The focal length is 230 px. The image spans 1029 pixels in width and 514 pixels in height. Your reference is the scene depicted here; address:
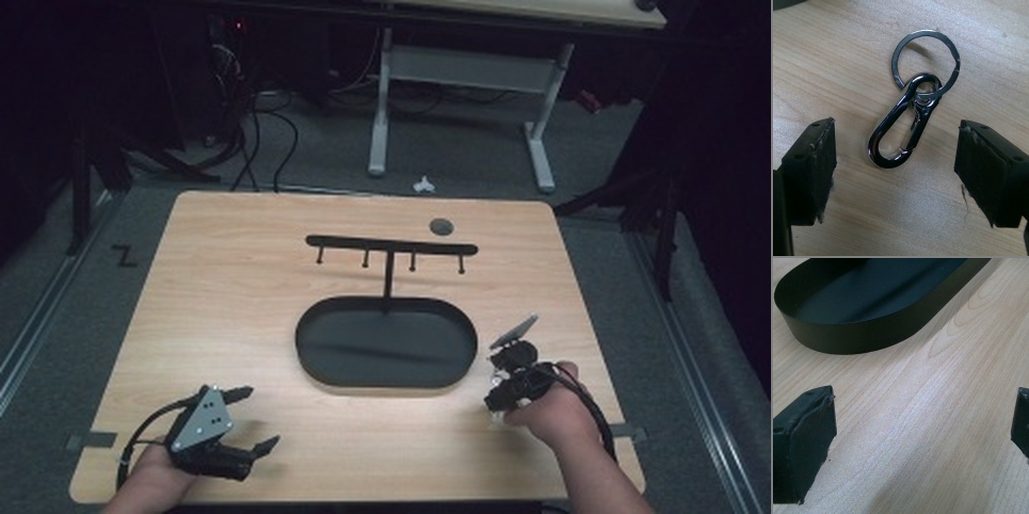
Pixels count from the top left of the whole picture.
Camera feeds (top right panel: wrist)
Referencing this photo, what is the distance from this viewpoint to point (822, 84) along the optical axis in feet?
0.345

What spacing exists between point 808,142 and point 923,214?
7.8cm

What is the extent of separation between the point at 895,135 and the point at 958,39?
0.054 meters

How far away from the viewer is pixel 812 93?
0.345 ft

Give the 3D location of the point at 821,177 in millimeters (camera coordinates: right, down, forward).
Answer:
(-26, 16, 74)

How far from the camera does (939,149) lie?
4.71 inches

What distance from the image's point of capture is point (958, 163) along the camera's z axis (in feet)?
0.356

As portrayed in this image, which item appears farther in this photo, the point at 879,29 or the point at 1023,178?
the point at 879,29

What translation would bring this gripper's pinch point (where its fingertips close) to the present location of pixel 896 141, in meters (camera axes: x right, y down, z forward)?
(0.000, 0.000, 0.003)

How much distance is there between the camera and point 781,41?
0.099 meters

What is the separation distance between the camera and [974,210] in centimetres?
12.8

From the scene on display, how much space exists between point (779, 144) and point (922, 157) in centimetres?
7.0

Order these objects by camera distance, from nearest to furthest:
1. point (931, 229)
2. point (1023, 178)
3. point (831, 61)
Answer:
point (1023, 178) < point (831, 61) < point (931, 229)

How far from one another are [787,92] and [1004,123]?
0.108 meters

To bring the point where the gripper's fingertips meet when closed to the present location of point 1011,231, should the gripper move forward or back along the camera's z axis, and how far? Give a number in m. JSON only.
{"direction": "forward", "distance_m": 0.021}

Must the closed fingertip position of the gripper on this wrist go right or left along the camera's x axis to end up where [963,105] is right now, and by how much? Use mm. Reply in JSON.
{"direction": "right", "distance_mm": 33}

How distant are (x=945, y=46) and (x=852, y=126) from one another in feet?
0.191

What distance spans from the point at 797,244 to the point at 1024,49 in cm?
15.0

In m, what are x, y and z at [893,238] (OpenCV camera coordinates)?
(-0.004, 0.059, 0.123)

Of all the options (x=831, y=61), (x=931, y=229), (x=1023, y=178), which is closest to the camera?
(x=1023, y=178)

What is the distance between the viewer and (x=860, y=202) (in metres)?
0.117

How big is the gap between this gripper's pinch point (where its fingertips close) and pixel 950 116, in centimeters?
3.0

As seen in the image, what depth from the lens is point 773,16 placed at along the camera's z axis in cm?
9.7

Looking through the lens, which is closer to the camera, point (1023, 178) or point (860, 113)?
point (1023, 178)

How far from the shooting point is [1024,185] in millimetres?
71

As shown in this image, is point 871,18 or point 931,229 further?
point 931,229

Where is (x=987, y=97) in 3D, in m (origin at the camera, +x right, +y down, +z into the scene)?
(0.043, -0.015, 0.119)
